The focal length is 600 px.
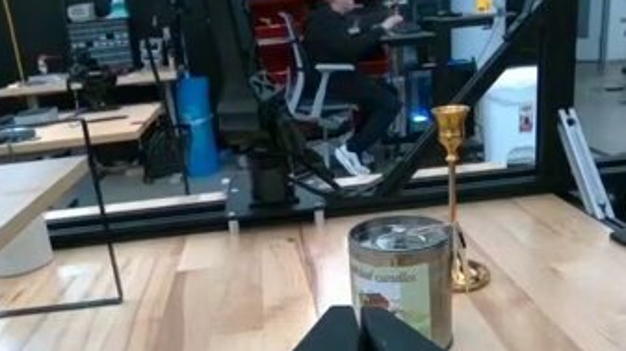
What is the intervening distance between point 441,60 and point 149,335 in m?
4.03

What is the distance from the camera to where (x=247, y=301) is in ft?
1.82

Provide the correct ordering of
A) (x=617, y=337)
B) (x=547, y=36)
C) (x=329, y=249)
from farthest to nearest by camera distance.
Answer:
1. (x=547, y=36)
2. (x=329, y=249)
3. (x=617, y=337)

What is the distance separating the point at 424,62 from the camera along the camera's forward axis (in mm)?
4343

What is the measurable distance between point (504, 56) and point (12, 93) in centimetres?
437.9

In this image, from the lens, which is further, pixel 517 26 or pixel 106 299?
pixel 517 26

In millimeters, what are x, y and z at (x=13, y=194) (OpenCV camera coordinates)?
(-212, 13, 422)

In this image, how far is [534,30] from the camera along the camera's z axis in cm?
75.0

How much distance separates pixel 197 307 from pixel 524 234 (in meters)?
0.36

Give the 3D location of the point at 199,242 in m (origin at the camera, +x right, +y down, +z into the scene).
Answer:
(-0.138, 0.082, 0.727)

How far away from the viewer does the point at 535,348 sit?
43.8cm

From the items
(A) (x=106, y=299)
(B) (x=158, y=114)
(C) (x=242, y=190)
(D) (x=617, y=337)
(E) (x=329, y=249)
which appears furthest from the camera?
(B) (x=158, y=114)

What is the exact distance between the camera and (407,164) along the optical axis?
777mm

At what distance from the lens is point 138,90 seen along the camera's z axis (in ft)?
13.78

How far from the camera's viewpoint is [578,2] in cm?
73.3

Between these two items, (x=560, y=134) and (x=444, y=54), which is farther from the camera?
(x=444, y=54)

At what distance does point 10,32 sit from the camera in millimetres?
4630

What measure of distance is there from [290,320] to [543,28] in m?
0.48

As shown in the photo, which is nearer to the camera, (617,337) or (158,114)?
(617,337)

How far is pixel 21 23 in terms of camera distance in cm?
462.4

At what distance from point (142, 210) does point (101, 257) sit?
130 mm

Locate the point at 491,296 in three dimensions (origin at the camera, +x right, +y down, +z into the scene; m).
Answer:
(0.157, 0.107, 0.524)

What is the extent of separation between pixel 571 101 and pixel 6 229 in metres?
0.66
